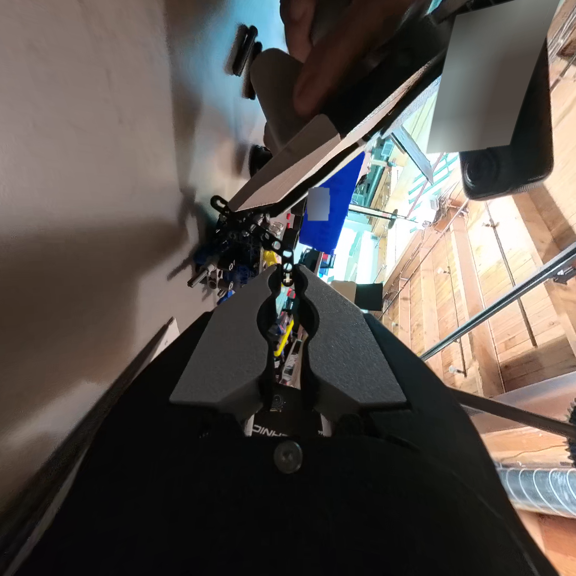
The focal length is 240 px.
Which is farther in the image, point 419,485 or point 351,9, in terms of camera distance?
point 351,9

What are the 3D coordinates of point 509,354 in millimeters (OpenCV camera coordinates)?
(2903, 876, 3171)

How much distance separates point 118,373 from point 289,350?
20.5 centimetres

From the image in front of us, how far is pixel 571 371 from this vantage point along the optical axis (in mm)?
2436

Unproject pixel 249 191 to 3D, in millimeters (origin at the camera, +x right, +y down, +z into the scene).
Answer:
(-20, -50, 126)

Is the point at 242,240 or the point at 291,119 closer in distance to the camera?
the point at 291,119

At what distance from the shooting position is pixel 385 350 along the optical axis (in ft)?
0.257

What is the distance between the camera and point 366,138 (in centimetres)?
16.9

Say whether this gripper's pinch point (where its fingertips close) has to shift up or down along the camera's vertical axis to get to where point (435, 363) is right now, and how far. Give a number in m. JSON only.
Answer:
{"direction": "down", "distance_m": 1.430}

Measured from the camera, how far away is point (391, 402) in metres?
0.064

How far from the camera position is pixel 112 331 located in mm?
105

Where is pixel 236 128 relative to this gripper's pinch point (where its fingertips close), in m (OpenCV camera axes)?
(-0.035, -0.095, 0.014)

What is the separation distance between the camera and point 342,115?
4.30 inches

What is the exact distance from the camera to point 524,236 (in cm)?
311.7

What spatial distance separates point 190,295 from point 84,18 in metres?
0.126

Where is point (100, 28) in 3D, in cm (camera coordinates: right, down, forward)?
(-5.5, -7.6, 7.1)

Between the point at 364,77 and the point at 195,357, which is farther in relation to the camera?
the point at 364,77

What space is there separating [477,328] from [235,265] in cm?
454.3

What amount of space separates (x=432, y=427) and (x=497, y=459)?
3.382 meters

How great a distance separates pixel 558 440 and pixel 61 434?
2939 mm

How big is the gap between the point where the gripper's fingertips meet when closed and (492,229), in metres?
5.375

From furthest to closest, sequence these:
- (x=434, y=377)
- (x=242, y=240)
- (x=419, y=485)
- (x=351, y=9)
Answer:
1. (x=242, y=240)
2. (x=351, y=9)
3. (x=434, y=377)
4. (x=419, y=485)

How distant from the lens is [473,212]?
469.4cm

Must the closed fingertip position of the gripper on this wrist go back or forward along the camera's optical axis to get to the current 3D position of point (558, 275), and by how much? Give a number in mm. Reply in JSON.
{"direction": "forward", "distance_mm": 2368}

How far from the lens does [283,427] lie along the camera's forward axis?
10.48 inches

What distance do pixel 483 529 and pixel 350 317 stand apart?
2.34 inches

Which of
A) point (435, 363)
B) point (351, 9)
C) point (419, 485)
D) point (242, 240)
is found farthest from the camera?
point (435, 363)
